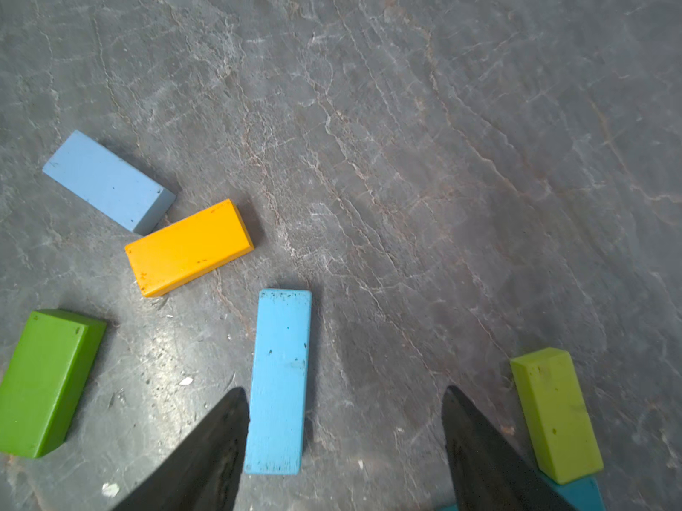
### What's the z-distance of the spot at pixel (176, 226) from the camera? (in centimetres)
15.9 cm

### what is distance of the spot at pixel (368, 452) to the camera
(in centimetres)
16.6 cm

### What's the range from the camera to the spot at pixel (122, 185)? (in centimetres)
16.0 cm

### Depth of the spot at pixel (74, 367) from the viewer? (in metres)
0.148 m

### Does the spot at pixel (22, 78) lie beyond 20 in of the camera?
no

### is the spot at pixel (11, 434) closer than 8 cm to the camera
no

